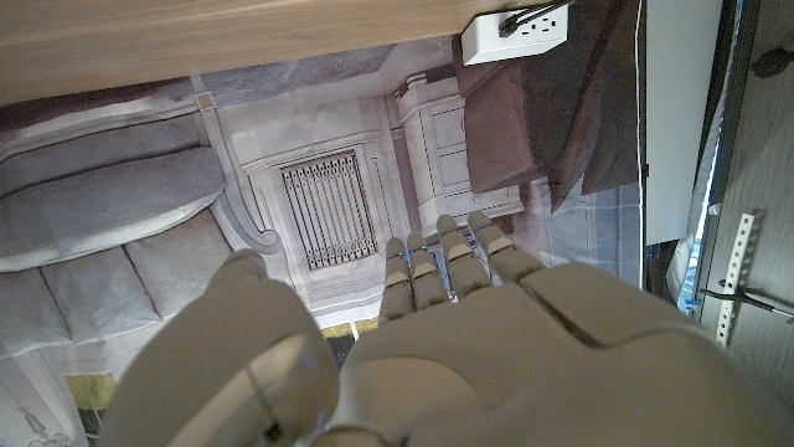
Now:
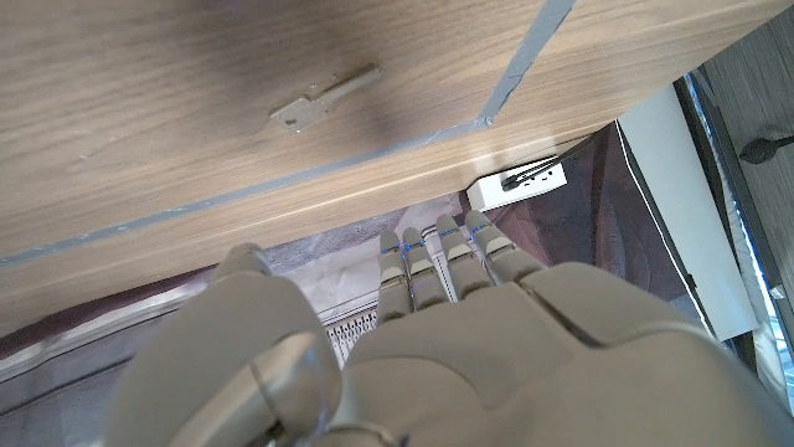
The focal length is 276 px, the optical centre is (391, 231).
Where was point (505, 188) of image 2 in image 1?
[502, 32]
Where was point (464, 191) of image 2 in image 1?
[459, 36]
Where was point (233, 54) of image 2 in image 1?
out of view
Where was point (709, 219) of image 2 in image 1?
[690, 134]
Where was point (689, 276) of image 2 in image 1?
[646, 166]
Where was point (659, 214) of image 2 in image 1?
[644, 102]
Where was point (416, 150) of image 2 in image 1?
out of view
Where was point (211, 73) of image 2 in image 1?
out of view
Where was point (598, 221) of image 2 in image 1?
[585, 97]
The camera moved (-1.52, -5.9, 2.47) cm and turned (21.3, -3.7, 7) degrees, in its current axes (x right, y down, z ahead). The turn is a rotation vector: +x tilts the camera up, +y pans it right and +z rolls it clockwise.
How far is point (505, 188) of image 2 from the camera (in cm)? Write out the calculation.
Match in image 1: (502, 32)
Lens distortion: small, but non-square pixels can throw off triangulation
Depth: about 43.9 cm
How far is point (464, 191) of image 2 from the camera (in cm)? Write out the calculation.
Match in image 1: (459, 36)
Lens distortion: small, but non-square pixels can throw off triangulation
Depth: about 51.7 cm
